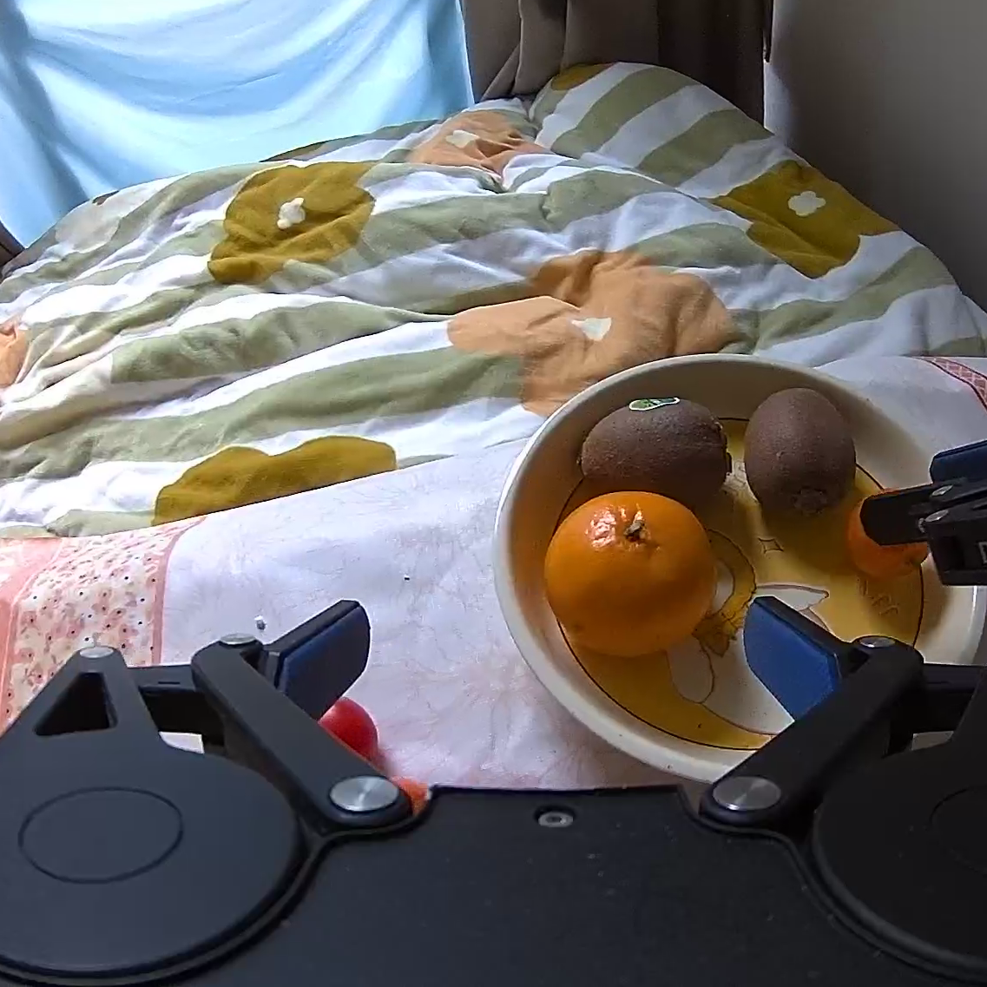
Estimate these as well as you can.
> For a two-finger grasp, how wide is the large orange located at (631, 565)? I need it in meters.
Close to 0.059m.
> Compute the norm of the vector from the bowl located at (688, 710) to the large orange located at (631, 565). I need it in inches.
It's about 2.5in.
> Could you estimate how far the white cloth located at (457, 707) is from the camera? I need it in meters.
That's 0.236m.
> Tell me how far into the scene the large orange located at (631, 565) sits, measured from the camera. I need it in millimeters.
Depth: 210mm.
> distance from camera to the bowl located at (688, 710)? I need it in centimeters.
Depth: 22.3cm.
